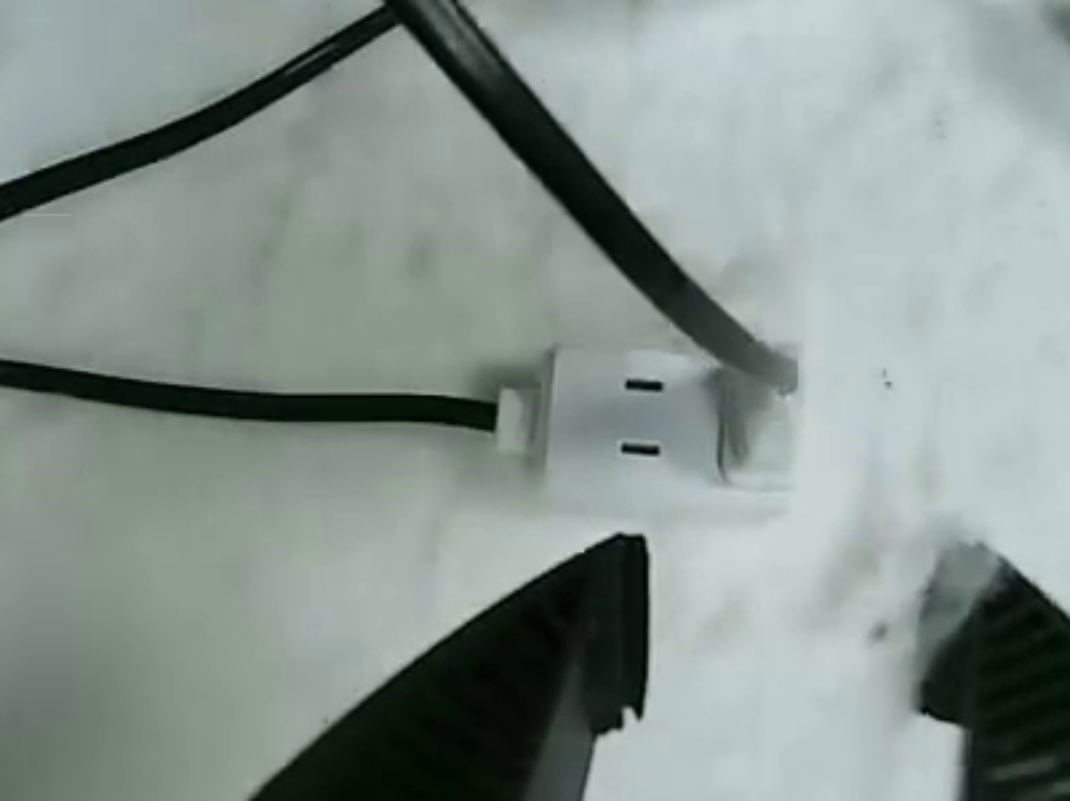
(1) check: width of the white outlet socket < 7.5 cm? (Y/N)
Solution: Y.
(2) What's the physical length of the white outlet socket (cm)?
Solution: ~5.5 cm.
